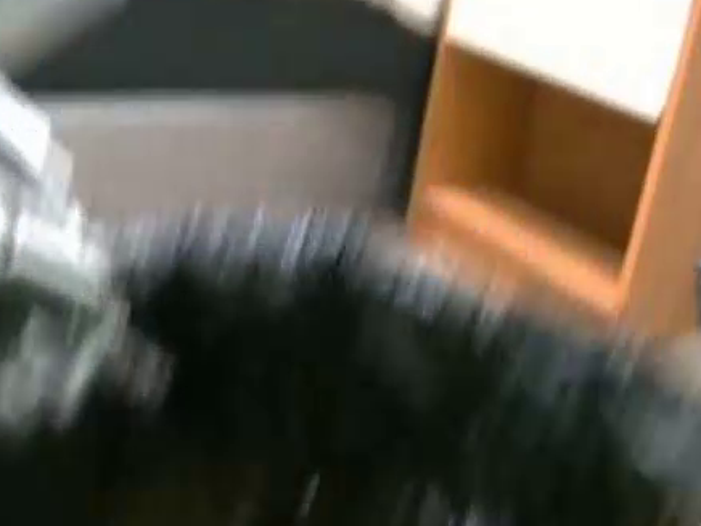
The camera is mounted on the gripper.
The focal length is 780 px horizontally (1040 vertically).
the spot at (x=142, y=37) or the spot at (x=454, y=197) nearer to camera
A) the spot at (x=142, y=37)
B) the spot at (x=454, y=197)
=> A
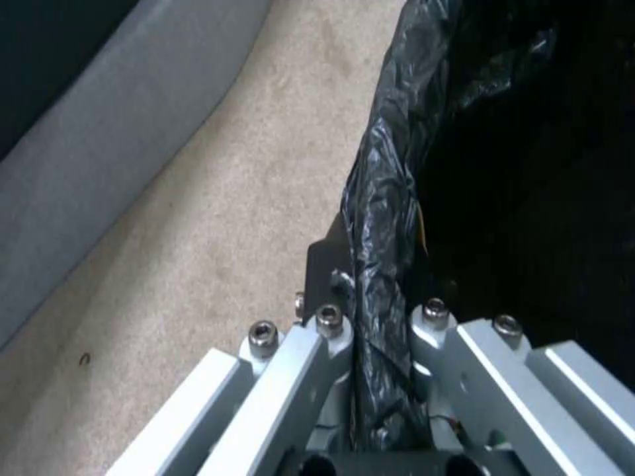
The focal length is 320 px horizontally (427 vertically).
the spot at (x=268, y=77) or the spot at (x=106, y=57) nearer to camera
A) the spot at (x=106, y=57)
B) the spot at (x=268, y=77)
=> A
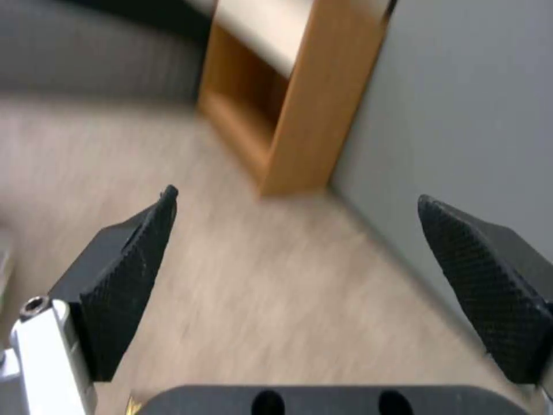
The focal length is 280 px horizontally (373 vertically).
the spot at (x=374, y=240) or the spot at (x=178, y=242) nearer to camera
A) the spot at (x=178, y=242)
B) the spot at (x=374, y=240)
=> A
